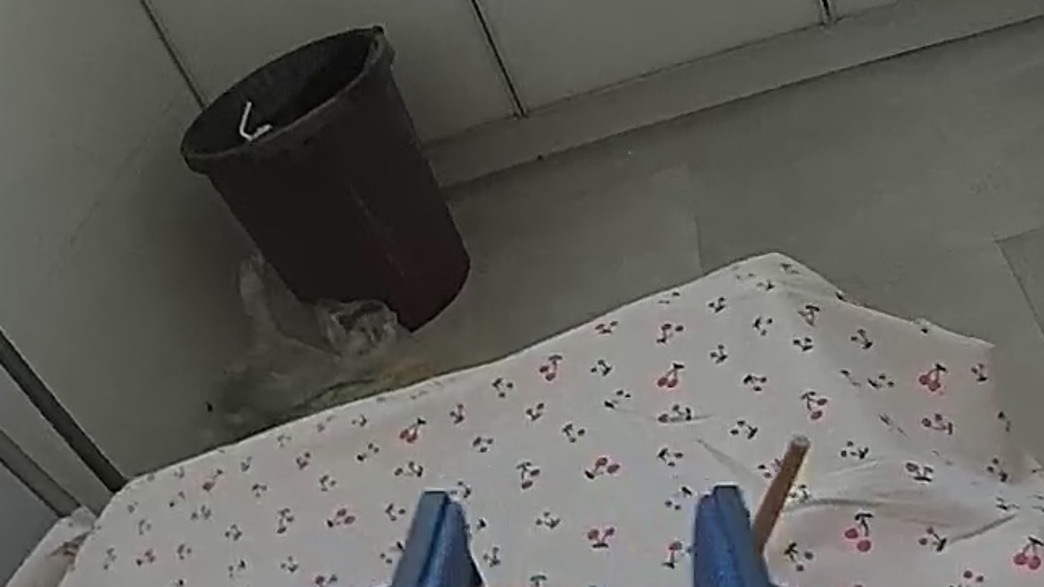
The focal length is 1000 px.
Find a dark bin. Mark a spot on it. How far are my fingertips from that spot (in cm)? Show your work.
Where the fingertips would meet: pixel (590, 555), depth ≈ 12.9 cm
Dark bin: pixel (307, 148), depth ≈ 97.7 cm
Ahead = object depth − fingertip depth = 97.7 − 12.9 = 84.8 cm
Right of the fingertips ≈ -27.8 cm
Down from the fingertips ≈ -16.9 cm
Total distance = √(ahead² + right² + down²) = √(84.8² + (-27.8)² + (-16.9)²) = 90.8 cm
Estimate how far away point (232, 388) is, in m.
1.125
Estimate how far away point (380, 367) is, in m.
1.056
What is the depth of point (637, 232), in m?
1.145
